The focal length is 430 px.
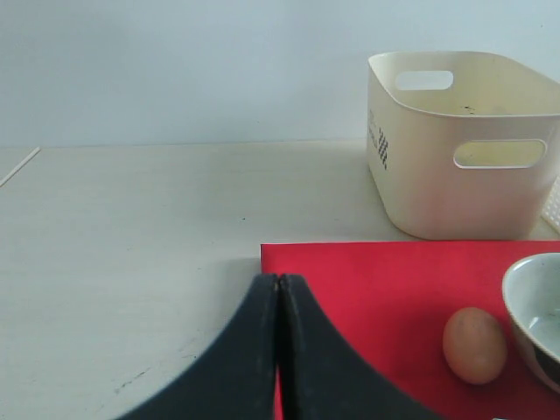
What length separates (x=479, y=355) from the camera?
11.50 inches

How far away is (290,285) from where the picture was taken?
0.11 metres

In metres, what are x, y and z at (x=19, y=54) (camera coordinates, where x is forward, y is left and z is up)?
(0.648, 0.385, 0.202)

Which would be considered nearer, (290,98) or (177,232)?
(177,232)

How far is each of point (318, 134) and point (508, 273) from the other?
0.44m

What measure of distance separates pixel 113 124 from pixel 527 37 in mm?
652

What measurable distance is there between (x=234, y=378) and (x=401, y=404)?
2.5cm

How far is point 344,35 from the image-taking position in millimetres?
640

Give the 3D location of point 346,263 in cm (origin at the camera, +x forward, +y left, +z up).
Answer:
(41.9, -6.7, -7.1)

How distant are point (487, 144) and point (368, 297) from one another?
33.6cm

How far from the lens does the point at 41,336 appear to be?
364 mm

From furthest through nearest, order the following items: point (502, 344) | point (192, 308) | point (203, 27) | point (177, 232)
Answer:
1. point (203, 27)
2. point (177, 232)
3. point (192, 308)
4. point (502, 344)

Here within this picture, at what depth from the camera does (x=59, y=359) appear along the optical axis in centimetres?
34.4

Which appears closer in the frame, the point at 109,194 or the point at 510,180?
the point at 510,180

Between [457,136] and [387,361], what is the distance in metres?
0.21

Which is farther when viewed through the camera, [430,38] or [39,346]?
[430,38]

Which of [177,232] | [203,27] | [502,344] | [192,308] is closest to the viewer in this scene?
[502,344]

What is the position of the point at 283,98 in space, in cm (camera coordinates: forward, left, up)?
(68.8, -0.7, 14.7)

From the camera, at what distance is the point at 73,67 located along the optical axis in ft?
2.16

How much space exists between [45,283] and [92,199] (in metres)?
0.16

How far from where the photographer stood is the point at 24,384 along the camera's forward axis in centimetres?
32.4

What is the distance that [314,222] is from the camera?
501mm

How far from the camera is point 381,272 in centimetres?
40.6
